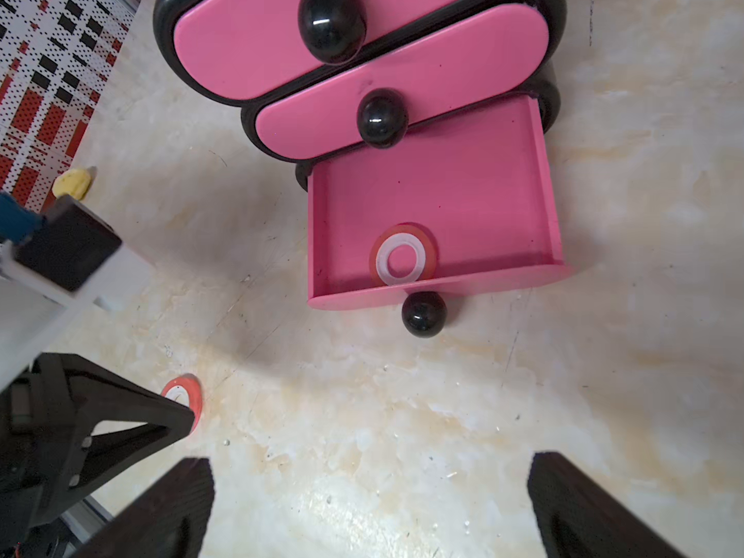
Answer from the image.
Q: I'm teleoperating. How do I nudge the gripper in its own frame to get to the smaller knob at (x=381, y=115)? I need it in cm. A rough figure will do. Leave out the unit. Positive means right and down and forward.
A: 1, -8, 16
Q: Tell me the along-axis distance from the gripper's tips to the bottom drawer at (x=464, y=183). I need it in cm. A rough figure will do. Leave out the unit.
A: 21
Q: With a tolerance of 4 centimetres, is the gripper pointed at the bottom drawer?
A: no
